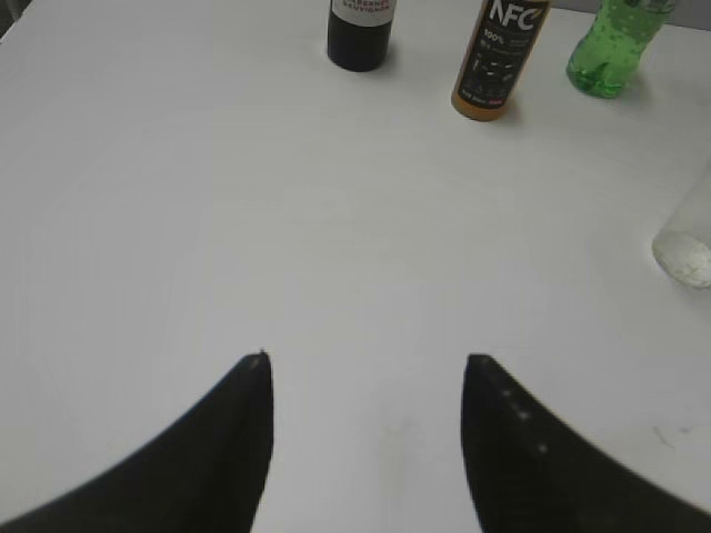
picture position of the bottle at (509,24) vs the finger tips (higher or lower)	higher
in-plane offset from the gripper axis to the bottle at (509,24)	right 0.12 m / up 0.09 m
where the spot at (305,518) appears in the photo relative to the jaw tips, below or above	below
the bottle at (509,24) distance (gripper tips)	0.40 m
